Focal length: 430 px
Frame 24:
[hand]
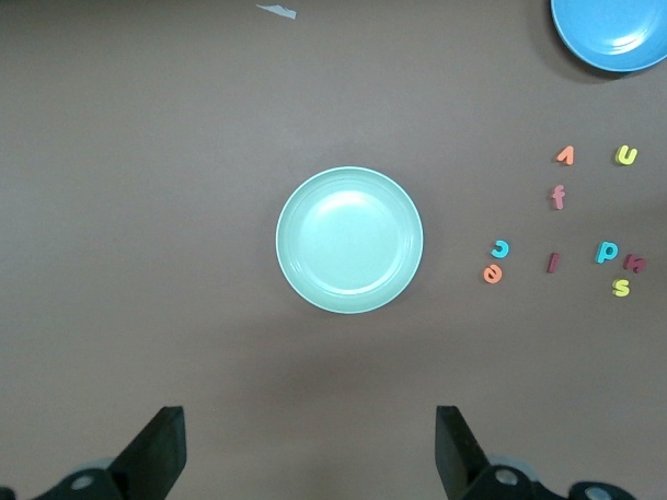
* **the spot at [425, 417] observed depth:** 62 centimeters.
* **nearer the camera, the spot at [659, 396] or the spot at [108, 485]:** The spot at [108, 485].
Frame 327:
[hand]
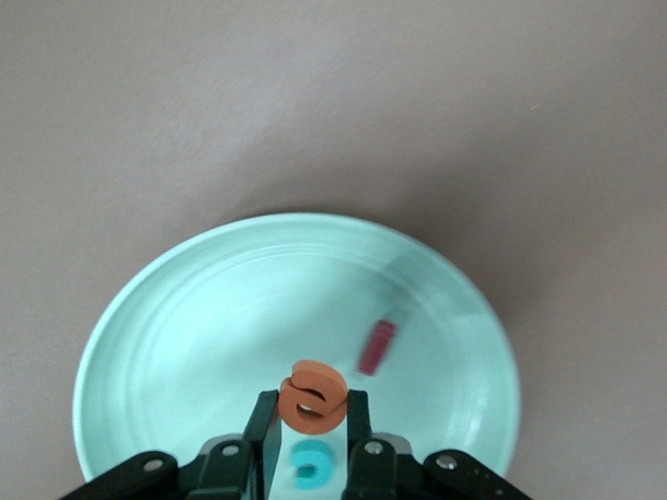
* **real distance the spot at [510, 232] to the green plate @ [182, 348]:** 16 centimeters.
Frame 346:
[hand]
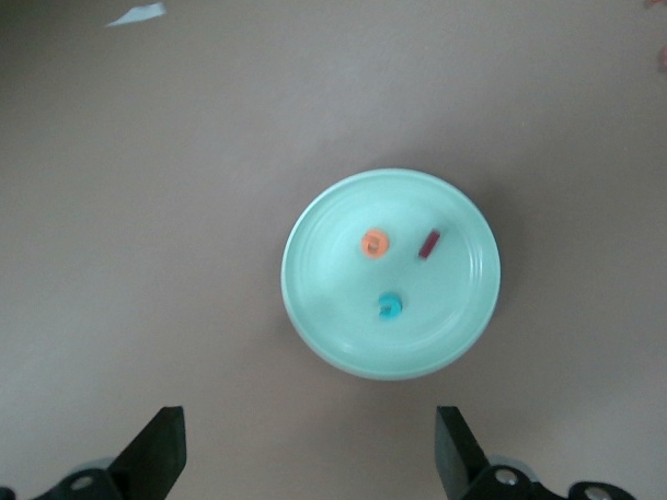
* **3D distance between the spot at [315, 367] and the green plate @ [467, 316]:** 16 centimeters.
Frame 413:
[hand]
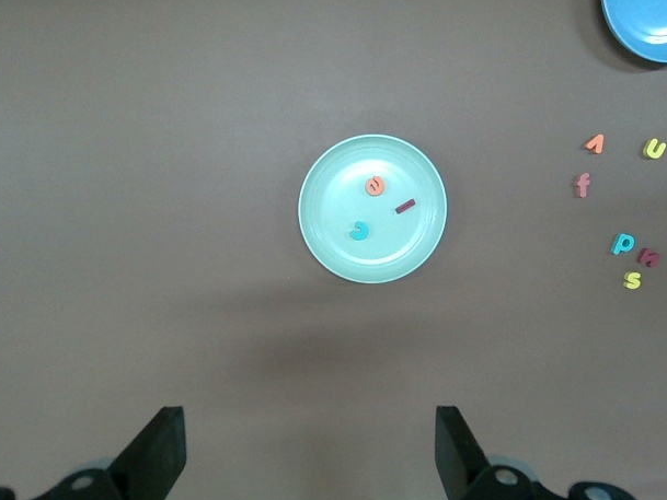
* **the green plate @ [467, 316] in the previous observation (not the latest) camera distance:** 40 centimeters.
